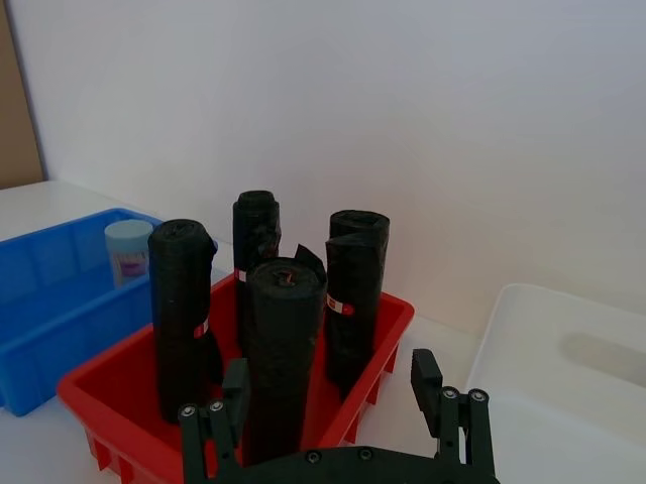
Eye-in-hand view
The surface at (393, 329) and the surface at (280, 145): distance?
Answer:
27.5 cm.
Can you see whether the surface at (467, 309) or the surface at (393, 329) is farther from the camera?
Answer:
The surface at (467, 309).
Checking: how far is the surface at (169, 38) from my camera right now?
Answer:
52.8 cm.
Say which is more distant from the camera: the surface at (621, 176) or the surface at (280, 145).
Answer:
The surface at (280, 145).
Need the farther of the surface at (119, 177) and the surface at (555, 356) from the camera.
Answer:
The surface at (119, 177).
